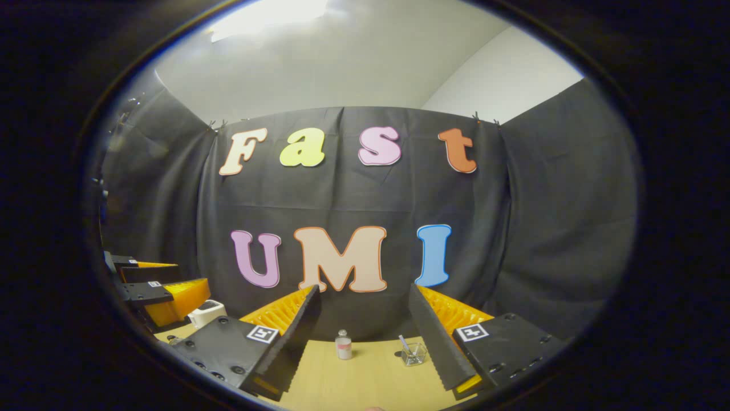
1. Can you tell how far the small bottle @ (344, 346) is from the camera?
Approximately 19.7 inches
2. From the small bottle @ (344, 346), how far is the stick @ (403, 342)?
Approximately 8.6 inches
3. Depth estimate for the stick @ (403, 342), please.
Approximately 20.1 inches
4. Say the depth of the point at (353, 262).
Approximately 27.6 inches
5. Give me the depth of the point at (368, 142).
Approximately 31.5 inches
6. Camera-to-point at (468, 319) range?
Approximately 3.1 inches
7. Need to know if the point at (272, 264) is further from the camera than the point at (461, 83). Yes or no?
No
